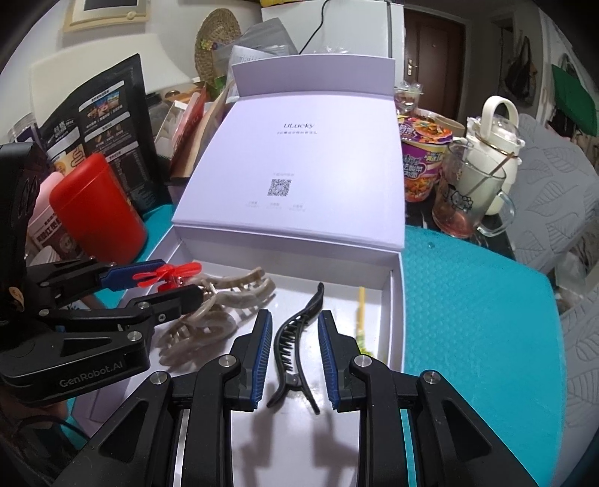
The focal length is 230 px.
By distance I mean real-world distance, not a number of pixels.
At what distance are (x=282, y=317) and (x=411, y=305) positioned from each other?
121 mm

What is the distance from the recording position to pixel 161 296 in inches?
4.62

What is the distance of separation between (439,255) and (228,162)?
0.253m

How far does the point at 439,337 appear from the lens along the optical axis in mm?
168

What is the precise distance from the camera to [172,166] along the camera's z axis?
280mm

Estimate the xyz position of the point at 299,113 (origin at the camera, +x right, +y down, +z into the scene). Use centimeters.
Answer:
(0.6, -16.9, 23.8)

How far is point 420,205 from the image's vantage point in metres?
0.307

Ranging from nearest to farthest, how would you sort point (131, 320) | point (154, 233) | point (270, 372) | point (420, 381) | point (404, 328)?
point (420, 381)
point (131, 320)
point (404, 328)
point (270, 372)
point (154, 233)

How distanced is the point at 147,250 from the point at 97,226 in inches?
3.39

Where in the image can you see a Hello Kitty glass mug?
(467, 202)

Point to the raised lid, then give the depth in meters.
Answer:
(299, 157), 0.211 meters

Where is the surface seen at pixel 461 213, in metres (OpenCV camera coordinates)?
(0.207, -0.052, 0.229)

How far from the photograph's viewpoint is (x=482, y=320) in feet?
0.546

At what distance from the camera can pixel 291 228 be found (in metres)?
0.186

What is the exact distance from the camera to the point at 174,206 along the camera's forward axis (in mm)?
324

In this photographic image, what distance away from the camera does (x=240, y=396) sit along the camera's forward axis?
65mm

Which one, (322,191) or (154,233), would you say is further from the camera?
(154,233)

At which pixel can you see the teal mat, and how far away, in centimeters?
[467, 299], 18.3 centimeters

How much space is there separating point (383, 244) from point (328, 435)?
15.2 cm

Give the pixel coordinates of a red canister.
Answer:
(97,206)

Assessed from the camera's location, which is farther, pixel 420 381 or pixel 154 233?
pixel 154 233
